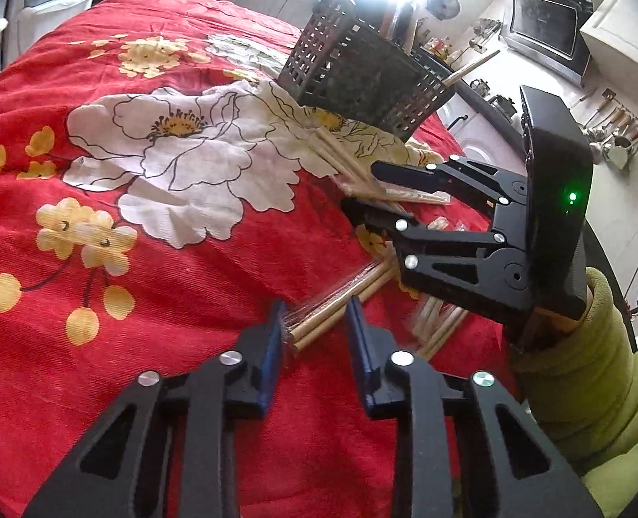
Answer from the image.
Which is farther out, the spot at pixel (449,338) or the red cloth at (92,210)? -> The spot at pixel (449,338).
Which one is more in the foreground, the spot at pixel (345,411) or the spot at pixel (325,26)? -> The spot at pixel (345,411).
Which sits further from the lens, the spot at pixel (234,259) or the spot at pixel (221,429)? -> The spot at pixel (234,259).
How far away does the spot at pixel (499,145) sit from the point where this was shot? -> 621 millimeters.
Range to the spot at pixel (275,66)? -> 246 millimeters.
